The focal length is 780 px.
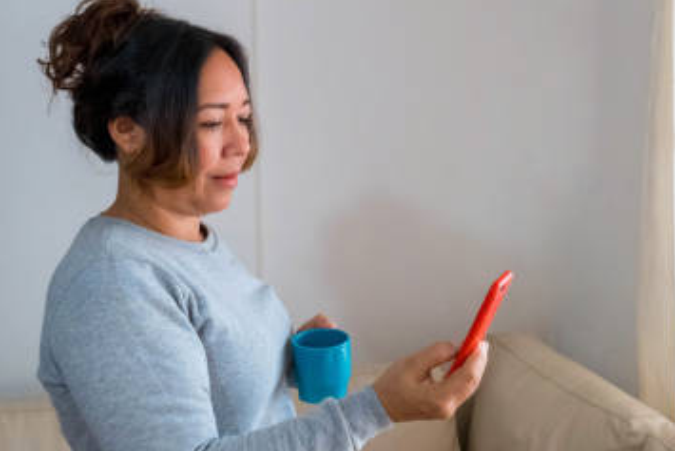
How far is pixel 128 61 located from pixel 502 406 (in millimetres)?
1249

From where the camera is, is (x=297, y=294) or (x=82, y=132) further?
(x=297, y=294)

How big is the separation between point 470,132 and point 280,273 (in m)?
0.63

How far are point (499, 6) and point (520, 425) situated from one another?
106cm

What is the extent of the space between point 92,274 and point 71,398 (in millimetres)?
167

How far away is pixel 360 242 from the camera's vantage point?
2074 millimetres

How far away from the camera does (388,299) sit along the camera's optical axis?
83.7 inches

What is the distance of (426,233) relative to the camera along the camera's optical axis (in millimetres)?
2110

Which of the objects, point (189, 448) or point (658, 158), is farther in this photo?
point (658, 158)

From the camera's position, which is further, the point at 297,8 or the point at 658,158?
the point at 297,8

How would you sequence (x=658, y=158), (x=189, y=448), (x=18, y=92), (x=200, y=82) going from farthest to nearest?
(x=18, y=92) > (x=658, y=158) > (x=200, y=82) > (x=189, y=448)

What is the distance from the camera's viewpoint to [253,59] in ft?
6.28

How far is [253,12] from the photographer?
189cm

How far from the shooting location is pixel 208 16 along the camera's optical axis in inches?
73.3

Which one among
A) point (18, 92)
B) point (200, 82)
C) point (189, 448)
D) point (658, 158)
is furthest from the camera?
point (18, 92)

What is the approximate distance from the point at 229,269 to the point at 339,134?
1.01m

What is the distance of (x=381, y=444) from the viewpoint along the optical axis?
1812mm

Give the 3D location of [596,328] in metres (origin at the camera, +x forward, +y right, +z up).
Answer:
(2.11, 0.70, -0.28)

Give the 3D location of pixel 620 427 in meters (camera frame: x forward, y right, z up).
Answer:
(1.53, 0.55, -0.39)

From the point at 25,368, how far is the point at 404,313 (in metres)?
0.97

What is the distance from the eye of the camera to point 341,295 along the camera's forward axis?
209 centimetres

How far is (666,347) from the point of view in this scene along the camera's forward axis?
1.59m

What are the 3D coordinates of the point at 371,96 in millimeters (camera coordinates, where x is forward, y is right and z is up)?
(2007, 89, 335)
